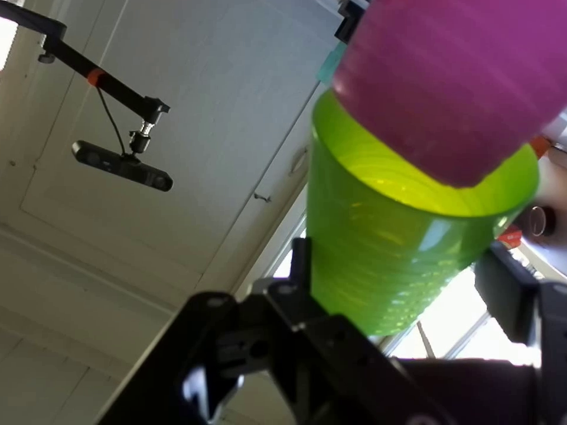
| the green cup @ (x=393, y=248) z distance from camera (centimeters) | 13 |
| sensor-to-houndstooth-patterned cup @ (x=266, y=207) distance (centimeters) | Not in view. |
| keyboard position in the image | No keyboard in view. |
